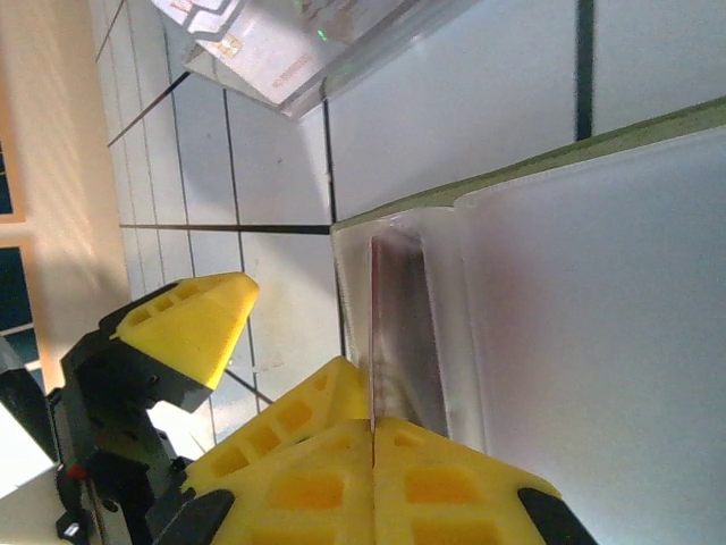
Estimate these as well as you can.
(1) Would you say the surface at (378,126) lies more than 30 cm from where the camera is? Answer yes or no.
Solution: No
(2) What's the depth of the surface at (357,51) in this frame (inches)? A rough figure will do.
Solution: Close to 6 in.
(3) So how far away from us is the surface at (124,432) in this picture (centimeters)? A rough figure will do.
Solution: Estimated at 17 cm.
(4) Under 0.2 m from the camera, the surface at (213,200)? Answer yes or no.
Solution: No
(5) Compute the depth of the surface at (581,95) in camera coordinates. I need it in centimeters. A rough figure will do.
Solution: I'd estimate 9 cm.
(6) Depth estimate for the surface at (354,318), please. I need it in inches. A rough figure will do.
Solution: Close to 7 in.
